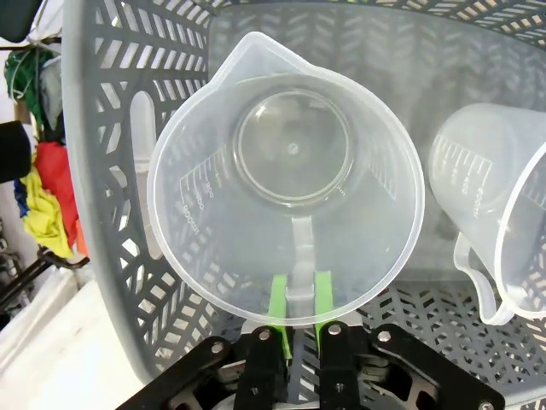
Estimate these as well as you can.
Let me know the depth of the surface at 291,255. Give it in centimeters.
Approximately 15.8cm.

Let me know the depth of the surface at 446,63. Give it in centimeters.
Approximately 16.8cm.

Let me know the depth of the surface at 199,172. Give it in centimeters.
Approximately 13.8cm.

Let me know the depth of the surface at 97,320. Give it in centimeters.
Approximately 124.5cm.

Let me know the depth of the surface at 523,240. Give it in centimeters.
Approximately 20.5cm.

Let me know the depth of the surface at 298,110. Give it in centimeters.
Approximately 17.9cm.

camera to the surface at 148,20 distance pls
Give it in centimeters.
Approximately 11.5cm.

